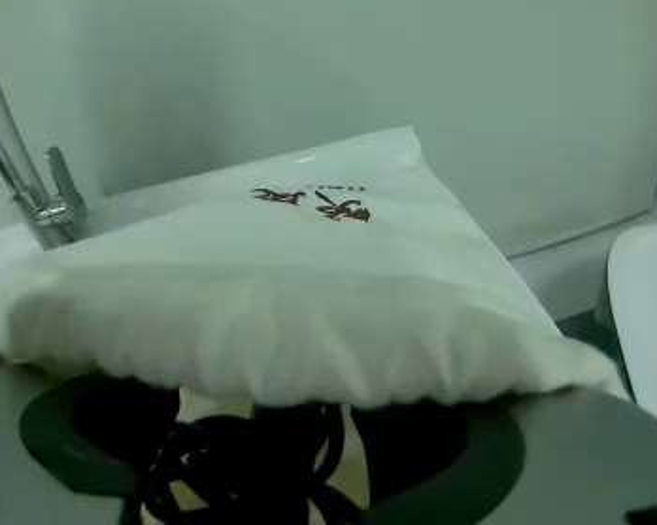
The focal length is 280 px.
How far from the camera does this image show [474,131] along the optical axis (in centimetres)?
45.0

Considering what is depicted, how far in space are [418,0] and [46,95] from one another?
0.696 metres

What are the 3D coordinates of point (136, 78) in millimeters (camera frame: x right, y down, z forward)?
(-309, -296, 331)

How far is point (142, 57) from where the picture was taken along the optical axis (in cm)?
31.1

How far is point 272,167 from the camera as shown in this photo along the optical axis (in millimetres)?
324

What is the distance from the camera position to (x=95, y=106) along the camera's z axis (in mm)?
349

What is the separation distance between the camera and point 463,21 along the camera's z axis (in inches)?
13.05

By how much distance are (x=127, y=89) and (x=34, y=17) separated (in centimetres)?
26.3

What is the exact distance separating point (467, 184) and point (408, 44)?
10.74 inches

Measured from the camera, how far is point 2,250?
327 millimetres

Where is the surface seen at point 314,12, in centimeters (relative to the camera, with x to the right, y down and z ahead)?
(-0.1, -34.8, 30.8)

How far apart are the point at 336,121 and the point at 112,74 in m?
0.401

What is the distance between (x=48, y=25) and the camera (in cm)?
22.9

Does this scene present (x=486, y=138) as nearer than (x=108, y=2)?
No

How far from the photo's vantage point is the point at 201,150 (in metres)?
0.428

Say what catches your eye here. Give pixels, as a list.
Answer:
- black cord [236,512]

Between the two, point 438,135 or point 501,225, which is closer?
point 438,135
